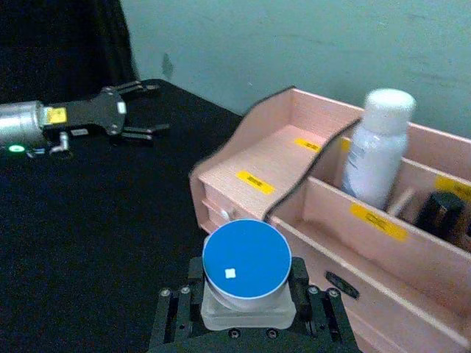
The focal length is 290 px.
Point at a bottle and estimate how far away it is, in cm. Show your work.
Pixel: (378, 146)
Opposite edges: (359, 198), (397, 90)
Apparent span = sqrt((397 - 359)^2 + (198 - 90)^2) = 114 px
True span ≈ 9.9 cm
Depth = focal length * true span / apparent span = 290 * 9.9 / 114 = 25.2 cm
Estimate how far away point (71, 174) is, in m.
0.497
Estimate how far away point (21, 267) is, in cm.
35.0
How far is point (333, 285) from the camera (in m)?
0.244
